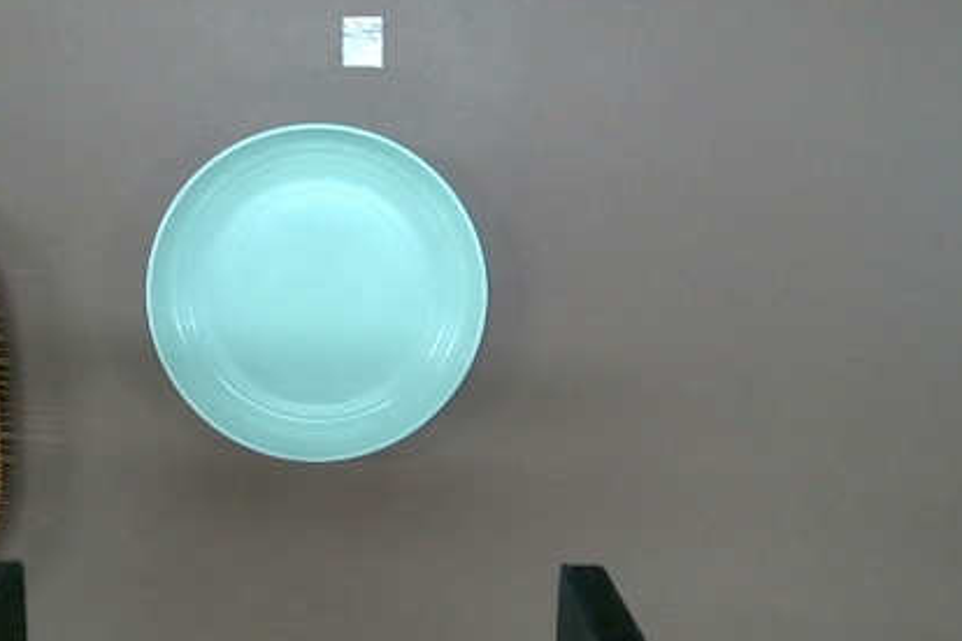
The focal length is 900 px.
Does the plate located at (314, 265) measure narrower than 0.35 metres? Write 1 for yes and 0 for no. 1
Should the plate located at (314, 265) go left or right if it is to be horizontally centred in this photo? right
